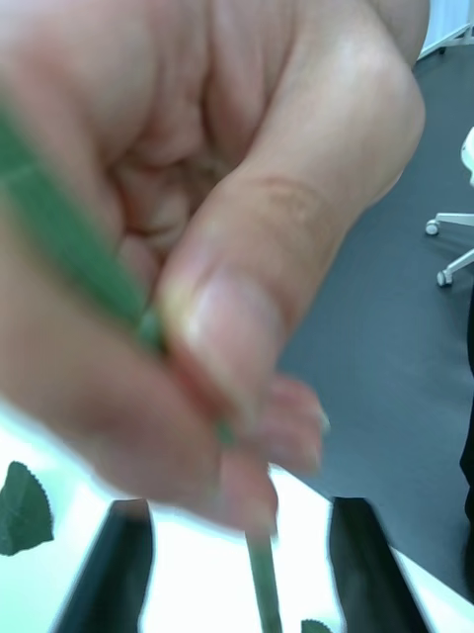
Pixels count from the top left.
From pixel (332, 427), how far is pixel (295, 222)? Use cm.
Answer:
Going straight from pixel (332, 427) to pixel (295, 222) covers 124.7 centimeters.
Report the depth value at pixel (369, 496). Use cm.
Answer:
The distance between the lens and pixel (369, 496) is 105.2 centimeters.
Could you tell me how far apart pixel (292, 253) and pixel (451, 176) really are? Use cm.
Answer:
The real-world distance between pixel (292, 253) and pixel (451, 176) is approximately 251.1 centimeters.
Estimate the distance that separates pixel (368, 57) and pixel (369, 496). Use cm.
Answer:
The real-world distance between pixel (368, 57) and pixel (369, 496) is approximately 116.7 centimeters.
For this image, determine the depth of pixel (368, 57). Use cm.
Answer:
The camera sees pixel (368, 57) at a depth of 7.7 centimeters.
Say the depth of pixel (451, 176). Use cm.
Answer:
The camera sees pixel (451, 176) at a depth of 213.3 centimeters.
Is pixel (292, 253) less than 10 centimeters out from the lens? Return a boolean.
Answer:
true
